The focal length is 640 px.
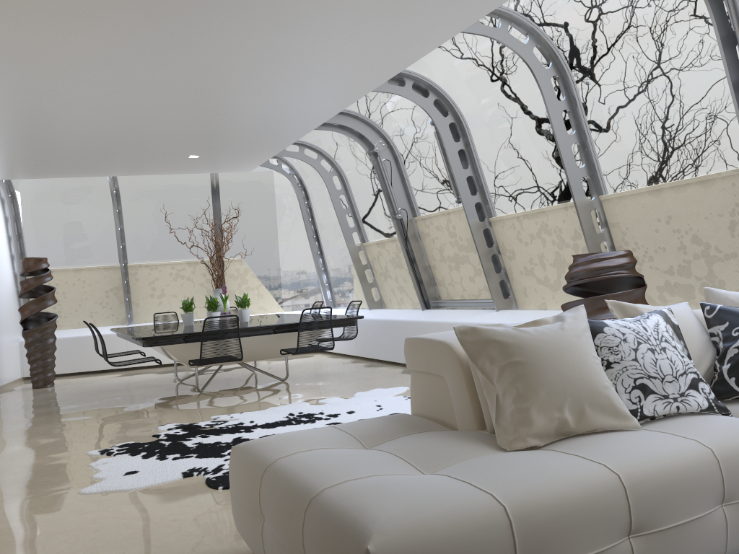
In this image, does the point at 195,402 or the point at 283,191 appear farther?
the point at 283,191

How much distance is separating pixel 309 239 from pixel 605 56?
664 cm

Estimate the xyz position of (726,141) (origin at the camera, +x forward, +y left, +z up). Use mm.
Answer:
(4489, -2503, 954)

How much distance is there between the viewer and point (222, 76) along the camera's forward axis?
206 inches

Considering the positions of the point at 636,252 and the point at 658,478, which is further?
the point at 636,252

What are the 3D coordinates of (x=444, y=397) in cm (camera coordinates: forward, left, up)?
(294, -34, -56)

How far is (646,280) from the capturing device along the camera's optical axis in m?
5.41

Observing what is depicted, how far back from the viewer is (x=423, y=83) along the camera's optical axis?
6.63 meters

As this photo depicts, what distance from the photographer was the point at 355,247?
9.63 m

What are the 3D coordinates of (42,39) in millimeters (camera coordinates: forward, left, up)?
(4261, 2174, 1583)

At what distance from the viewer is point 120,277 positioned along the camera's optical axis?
10.5 meters

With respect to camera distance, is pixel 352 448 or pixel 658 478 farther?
pixel 352 448

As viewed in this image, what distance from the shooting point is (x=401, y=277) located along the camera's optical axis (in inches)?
355

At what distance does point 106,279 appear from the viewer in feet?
34.4

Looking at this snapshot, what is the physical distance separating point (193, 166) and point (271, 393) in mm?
3568

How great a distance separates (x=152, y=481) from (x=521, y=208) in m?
4.34

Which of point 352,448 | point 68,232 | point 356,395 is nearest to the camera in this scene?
point 352,448

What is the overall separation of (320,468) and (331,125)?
615 centimetres

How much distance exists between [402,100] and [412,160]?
2.97ft

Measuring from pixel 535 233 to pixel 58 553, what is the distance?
4917 mm

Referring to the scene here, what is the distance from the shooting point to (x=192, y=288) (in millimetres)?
10863

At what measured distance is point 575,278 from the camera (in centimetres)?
463

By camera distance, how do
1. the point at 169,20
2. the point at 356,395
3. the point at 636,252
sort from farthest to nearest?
the point at 356,395, the point at 636,252, the point at 169,20
